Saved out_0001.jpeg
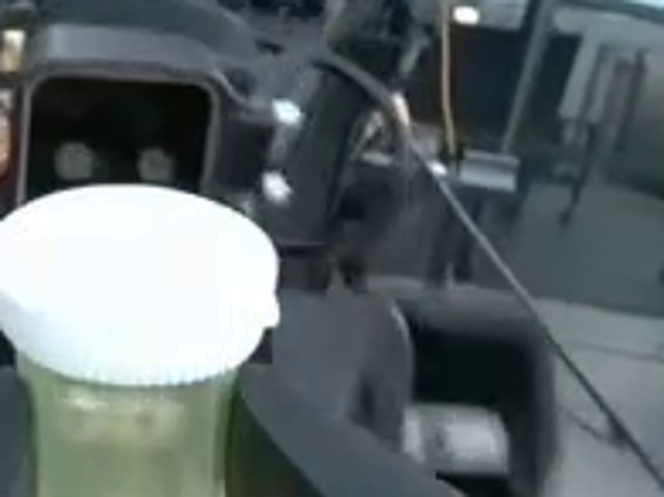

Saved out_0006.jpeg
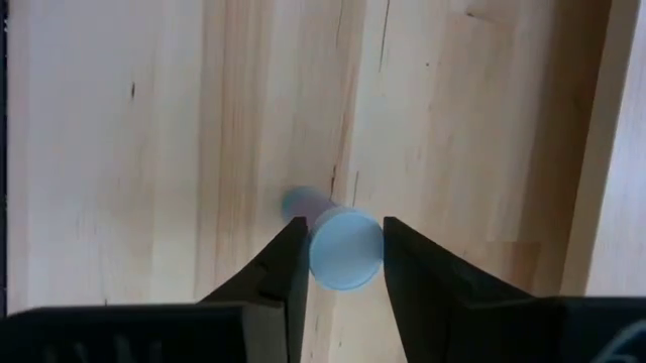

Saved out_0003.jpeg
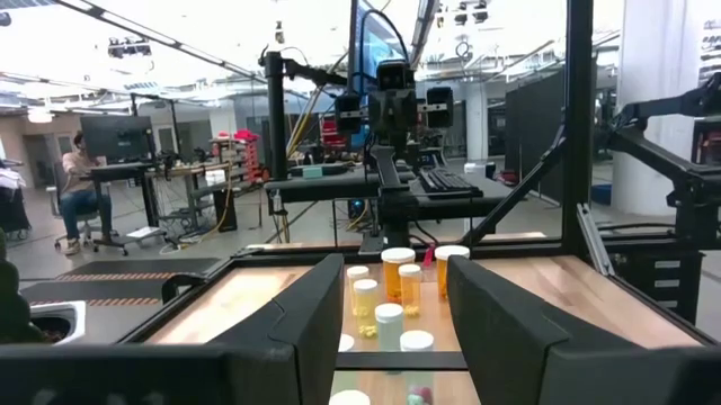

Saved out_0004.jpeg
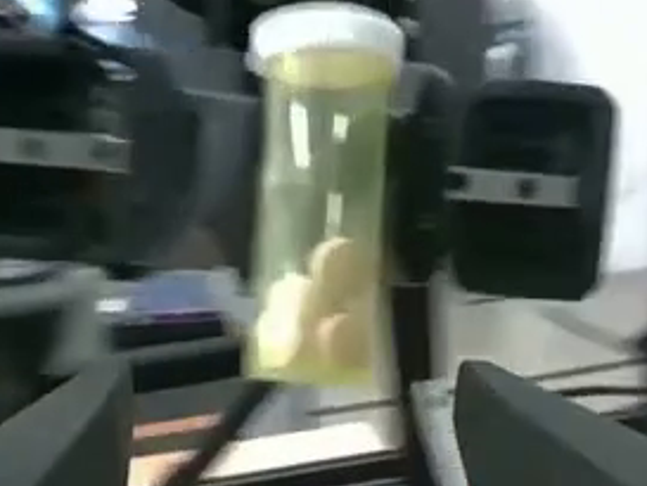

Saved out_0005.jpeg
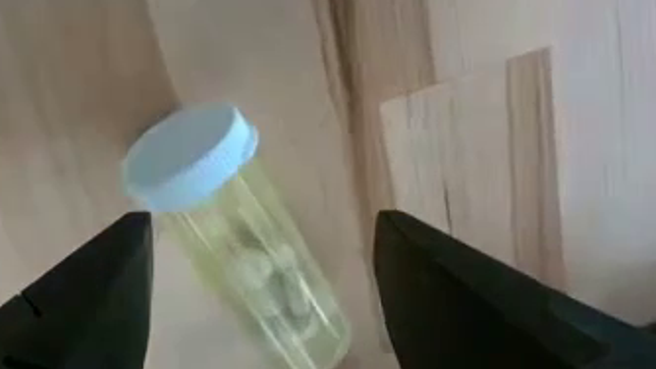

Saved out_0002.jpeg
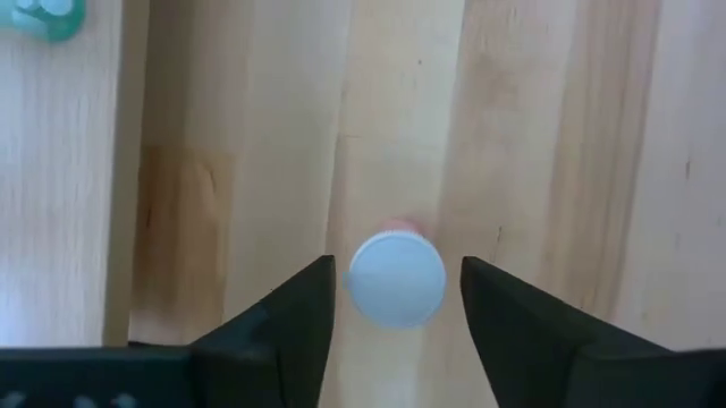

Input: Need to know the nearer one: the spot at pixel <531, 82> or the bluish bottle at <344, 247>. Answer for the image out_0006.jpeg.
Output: bluish bottle at <344, 247>
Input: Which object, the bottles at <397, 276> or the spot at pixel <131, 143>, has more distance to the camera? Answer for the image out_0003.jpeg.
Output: spot at pixel <131, 143>
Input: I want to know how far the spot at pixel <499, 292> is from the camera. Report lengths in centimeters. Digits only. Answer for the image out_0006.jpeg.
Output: 6.2
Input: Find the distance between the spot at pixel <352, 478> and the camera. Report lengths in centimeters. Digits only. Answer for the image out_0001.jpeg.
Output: 8.6
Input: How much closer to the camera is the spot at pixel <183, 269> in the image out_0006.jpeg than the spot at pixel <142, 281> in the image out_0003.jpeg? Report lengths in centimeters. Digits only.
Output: 267.1
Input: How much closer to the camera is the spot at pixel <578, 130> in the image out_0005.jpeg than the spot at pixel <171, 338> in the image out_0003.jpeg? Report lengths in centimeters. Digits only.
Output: 33.3
